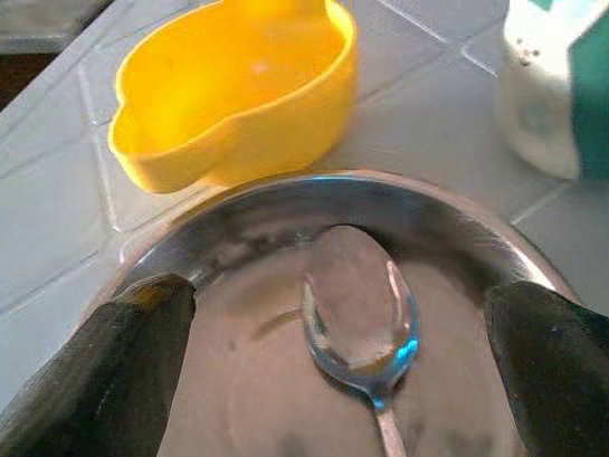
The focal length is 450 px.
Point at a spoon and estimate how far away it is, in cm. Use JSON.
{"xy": [360, 312], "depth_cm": 15.9}
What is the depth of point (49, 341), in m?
0.193
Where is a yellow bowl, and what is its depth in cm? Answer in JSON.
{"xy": [236, 94], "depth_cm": 23.7}
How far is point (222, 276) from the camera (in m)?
0.180
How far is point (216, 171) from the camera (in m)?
0.169
